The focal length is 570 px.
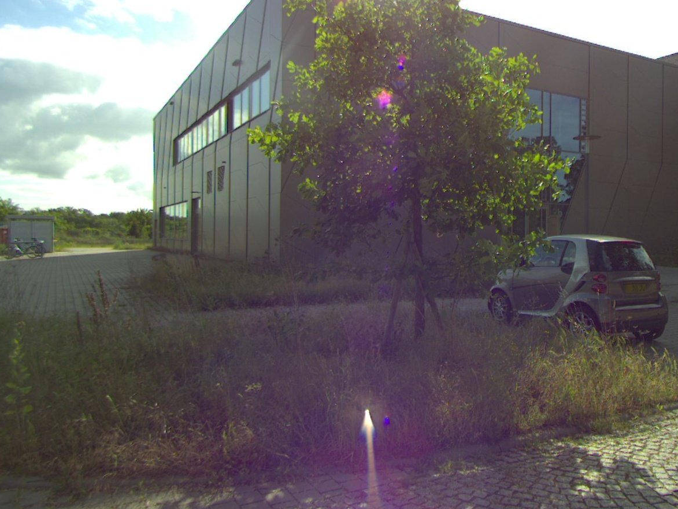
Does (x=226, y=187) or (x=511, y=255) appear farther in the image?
(x=226, y=187)

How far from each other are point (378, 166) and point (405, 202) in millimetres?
1850

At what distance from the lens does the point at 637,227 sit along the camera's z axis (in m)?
27.3

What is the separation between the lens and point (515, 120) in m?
6.36

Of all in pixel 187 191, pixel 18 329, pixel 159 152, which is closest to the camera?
pixel 18 329

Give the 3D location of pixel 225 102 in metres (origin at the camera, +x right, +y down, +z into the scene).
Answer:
(-5.16, -6.70, 26.37)

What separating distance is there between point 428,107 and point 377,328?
2.77 m

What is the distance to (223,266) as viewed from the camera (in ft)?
44.3

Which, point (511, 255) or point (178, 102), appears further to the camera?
point (178, 102)

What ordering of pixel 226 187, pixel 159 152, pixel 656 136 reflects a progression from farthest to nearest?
pixel 159 152 → pixel 656 136 → pixel 226 187

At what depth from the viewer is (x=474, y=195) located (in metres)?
6.96

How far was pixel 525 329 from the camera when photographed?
24.3 feet

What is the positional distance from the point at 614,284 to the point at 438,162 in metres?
3.74

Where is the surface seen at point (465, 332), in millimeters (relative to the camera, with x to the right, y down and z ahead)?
(1757, 1035, 7818)

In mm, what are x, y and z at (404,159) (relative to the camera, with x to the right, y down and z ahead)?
(638, -892, 5491)

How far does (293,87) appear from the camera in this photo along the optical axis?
6.47 metres

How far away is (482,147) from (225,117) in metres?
22.1

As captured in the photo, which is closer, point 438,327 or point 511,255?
point 511,255

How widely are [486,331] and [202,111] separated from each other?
25722 mm

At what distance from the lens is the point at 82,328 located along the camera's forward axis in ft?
20.0

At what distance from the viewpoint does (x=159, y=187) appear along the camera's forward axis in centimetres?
4245

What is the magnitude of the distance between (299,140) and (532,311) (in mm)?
3683

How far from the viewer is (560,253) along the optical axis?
9.83 m
